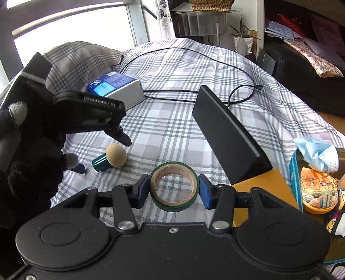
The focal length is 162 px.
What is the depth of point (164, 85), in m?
0.407
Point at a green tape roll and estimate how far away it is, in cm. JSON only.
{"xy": [174, 187], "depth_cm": 21.2}
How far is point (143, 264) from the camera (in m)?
0.038
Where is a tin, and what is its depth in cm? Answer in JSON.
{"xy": [294, 172], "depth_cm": 19.0}
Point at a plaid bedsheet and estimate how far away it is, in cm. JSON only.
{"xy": [177, 129], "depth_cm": 28.8}
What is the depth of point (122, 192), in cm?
8.4
